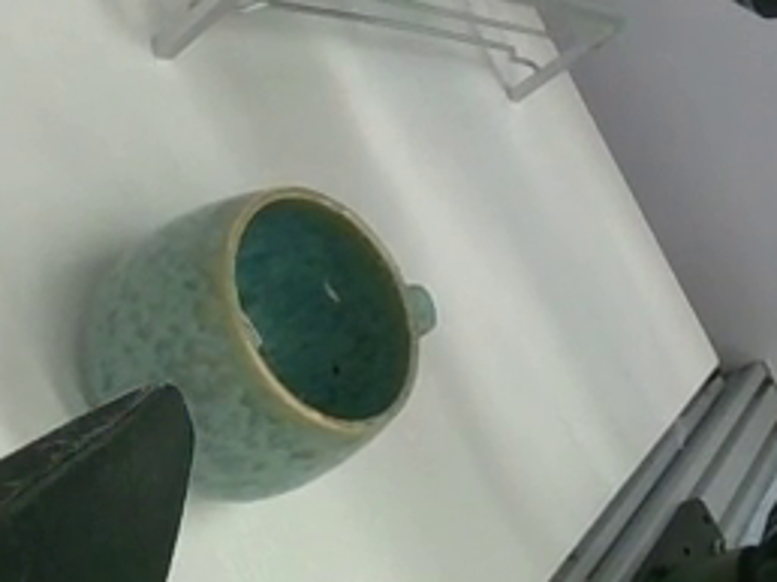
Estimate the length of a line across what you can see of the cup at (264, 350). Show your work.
True span ≈ 10.1 cm
Edge pixels: (152, 238), (361, 447)
Span in the image = √((361 - 152)² + (447 - 238)²) = 296 px
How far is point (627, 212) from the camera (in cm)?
84.0
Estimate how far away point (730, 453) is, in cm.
81.5
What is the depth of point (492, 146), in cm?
72.2
